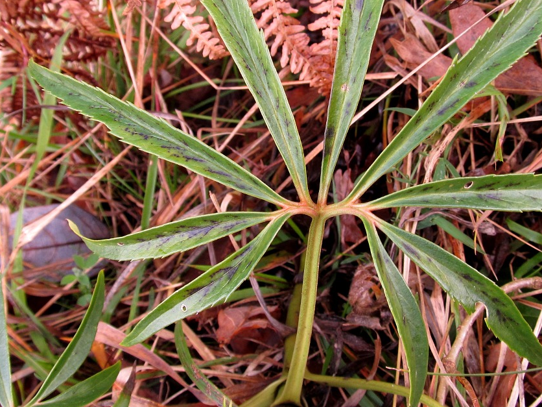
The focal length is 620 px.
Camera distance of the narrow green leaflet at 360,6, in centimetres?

Roughly 22.6 centimetres.

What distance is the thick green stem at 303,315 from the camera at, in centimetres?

23.3 centimetres.

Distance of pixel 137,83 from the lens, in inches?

It's about 13.5 inches away.

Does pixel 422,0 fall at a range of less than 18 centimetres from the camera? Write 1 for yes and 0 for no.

0

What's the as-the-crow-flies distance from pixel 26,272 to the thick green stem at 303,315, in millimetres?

Just about 186 millimetres.

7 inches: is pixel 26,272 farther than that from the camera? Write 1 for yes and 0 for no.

1

